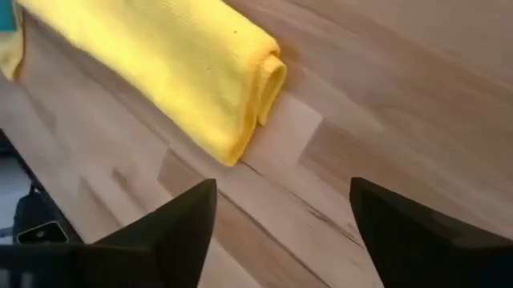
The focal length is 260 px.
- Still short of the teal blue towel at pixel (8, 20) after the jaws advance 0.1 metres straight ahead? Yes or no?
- yes
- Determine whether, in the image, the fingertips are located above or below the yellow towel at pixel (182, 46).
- below
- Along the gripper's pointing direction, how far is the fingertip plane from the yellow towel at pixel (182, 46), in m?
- 0.082 metres
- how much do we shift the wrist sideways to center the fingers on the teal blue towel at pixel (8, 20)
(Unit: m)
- 0.324 metres left
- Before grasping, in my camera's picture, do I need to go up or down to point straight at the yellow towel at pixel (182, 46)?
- up
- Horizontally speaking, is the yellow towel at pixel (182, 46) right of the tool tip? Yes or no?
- no
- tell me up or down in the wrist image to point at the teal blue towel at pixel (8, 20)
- up
